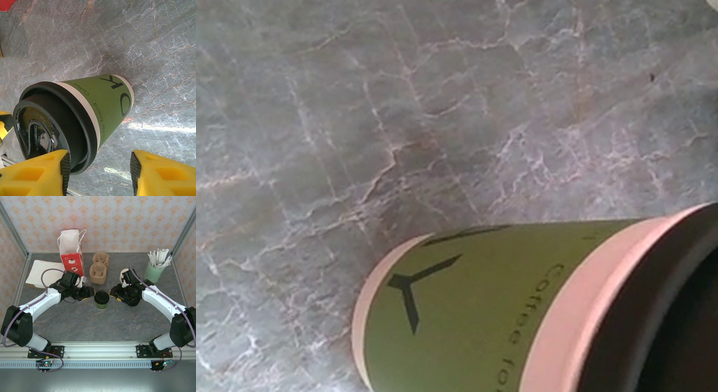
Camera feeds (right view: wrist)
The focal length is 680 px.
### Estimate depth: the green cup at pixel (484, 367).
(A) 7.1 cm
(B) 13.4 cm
(B)

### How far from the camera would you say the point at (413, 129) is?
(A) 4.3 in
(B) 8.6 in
(B)

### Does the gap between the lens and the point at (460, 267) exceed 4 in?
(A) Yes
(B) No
(A)

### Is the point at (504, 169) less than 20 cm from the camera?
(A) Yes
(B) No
(B)

